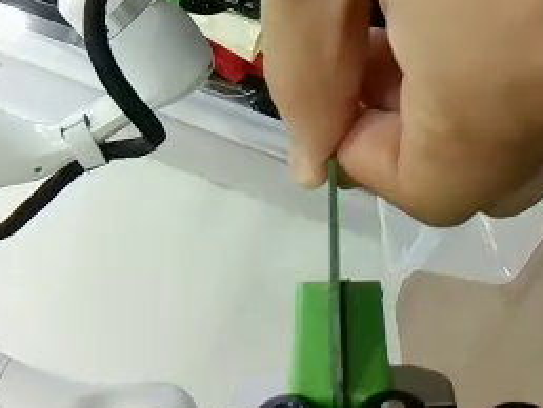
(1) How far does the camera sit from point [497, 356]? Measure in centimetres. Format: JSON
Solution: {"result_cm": 58.9}
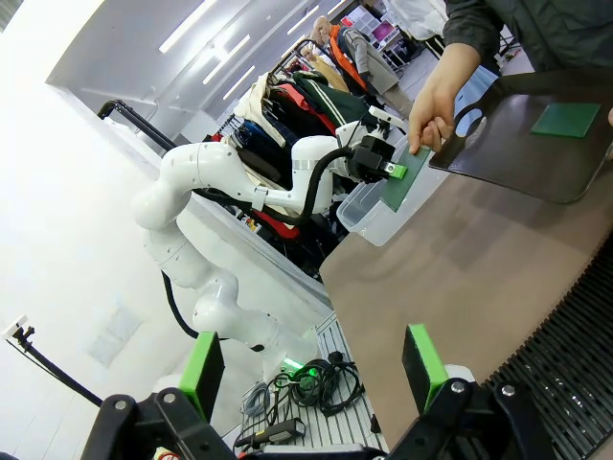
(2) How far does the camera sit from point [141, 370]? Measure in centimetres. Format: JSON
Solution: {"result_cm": 222.0}
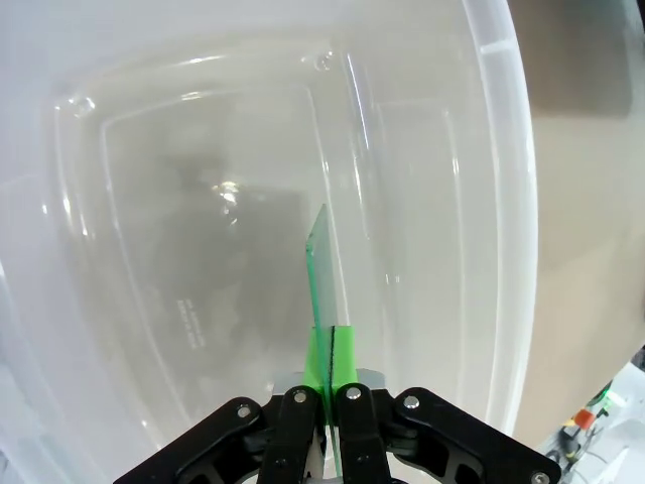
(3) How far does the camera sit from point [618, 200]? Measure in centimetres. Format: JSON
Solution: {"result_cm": 32.9}
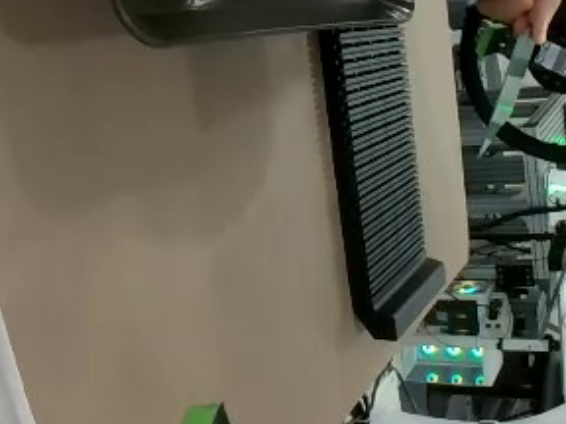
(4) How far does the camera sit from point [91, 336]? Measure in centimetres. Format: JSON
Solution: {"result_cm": 44.0}
